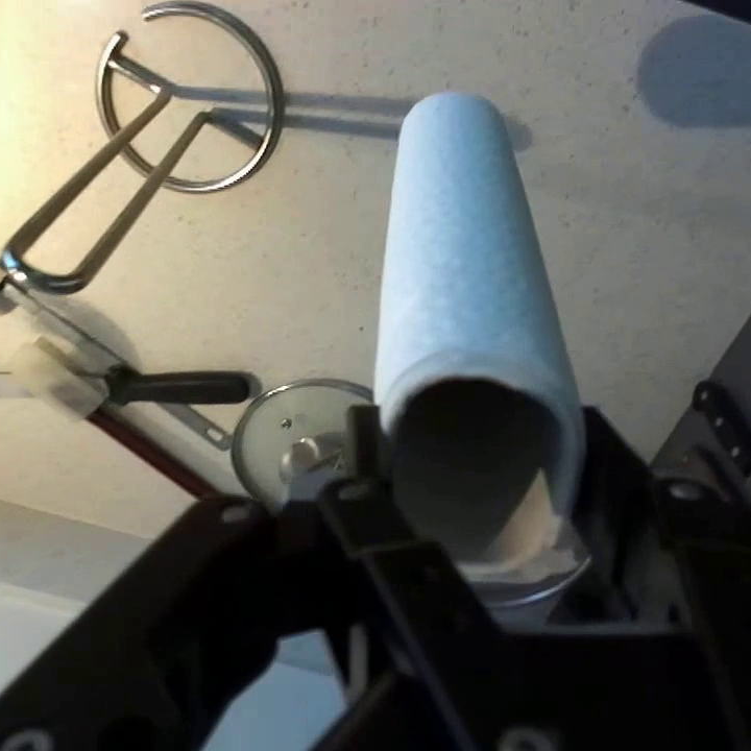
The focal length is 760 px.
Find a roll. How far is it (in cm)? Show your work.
Location: (471, 241)
Opposite edges: (375, 362), (559, 320)
Apparent size = sqrt((559 - 375)**2 + (362 - 320)**2) = 189 px
Actual size ~ 4.3 cm
Distance from the camera = focal length * actual size / apparent size = 760 * 4.3 / 189 = 17.3 cm
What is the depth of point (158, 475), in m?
0.771
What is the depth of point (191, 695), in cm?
10.0
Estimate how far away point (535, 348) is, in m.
0.155
